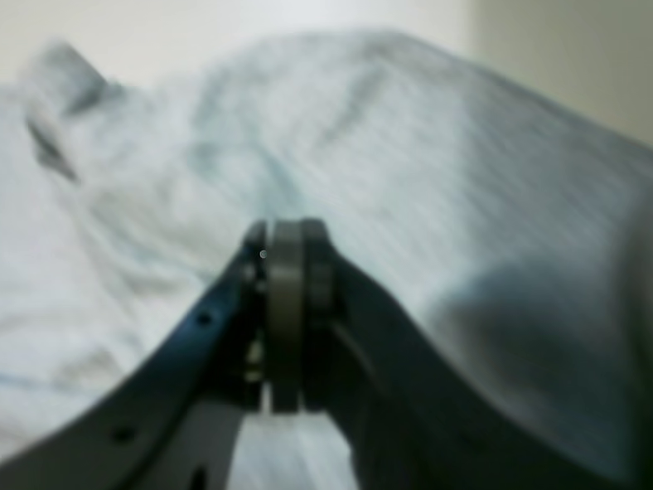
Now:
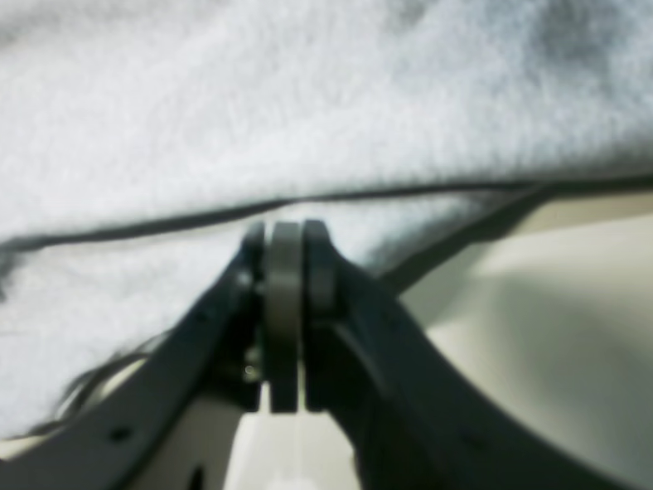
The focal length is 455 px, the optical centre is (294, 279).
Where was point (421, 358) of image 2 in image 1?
on the gripper
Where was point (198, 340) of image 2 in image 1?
on the gripper
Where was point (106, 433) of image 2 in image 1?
on the gripper
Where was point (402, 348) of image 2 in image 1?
on the gripper
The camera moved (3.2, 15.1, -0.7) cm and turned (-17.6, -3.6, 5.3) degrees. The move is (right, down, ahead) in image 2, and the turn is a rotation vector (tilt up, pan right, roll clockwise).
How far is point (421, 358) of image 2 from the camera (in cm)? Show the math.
Same point in image 1: it moves with the camera, so can't triangulate
Estimated depth ≈ 7.3 cm
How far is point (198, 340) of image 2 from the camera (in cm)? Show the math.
Same point in image 1: it moves with the camera, so can't triangulate
Estimated depth ≈ 7.9 cm
